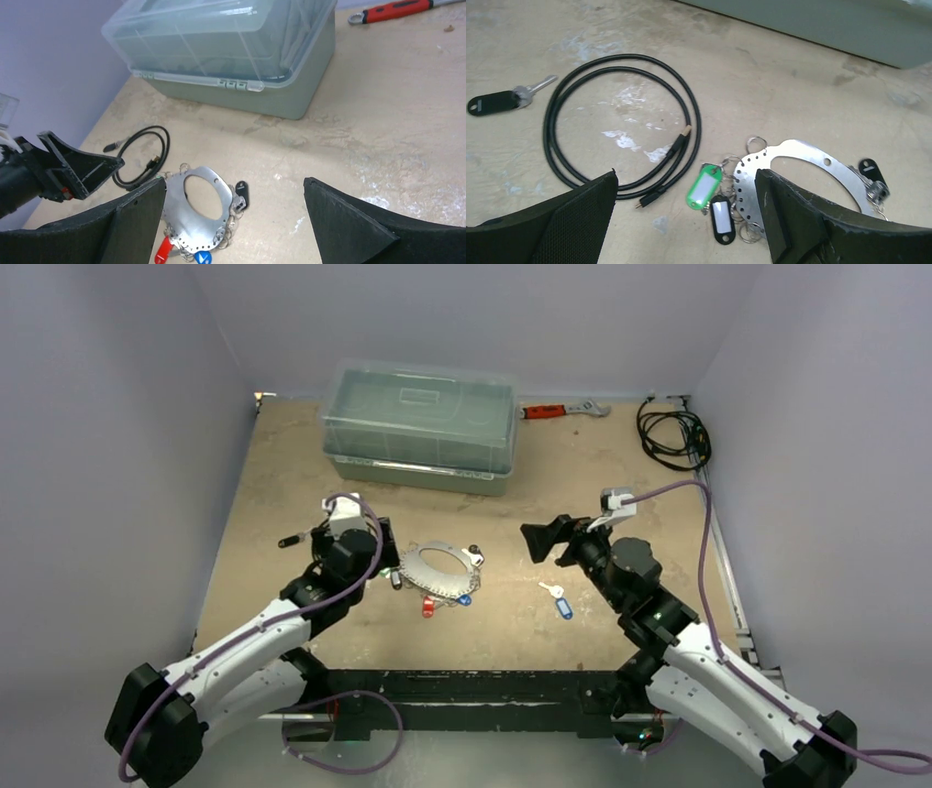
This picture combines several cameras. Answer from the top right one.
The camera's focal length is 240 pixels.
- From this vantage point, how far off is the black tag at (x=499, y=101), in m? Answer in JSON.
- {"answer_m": 0.240}
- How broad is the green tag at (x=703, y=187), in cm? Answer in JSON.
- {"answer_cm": 2.2}
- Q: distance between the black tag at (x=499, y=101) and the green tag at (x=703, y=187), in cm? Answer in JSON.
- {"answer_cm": 22.7}
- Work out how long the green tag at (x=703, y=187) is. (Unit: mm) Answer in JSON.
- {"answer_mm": 50}
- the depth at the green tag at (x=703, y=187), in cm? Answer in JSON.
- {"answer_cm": 24.2}
